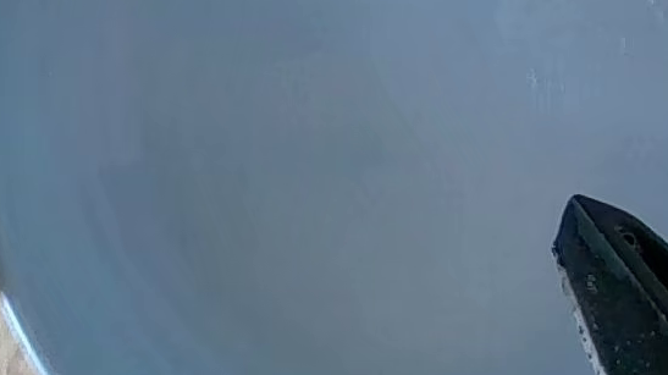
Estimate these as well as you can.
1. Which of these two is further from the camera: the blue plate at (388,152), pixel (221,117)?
blue plate at (388,152)
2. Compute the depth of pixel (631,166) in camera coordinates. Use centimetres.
18.7
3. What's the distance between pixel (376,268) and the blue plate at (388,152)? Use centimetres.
2.3
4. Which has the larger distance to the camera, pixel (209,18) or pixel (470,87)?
pixel (470,87)
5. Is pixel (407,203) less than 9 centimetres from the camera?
no
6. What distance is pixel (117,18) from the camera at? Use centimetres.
12.3
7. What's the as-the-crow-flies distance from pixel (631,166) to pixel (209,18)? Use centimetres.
10.5
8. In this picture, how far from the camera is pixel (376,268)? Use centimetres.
15.8
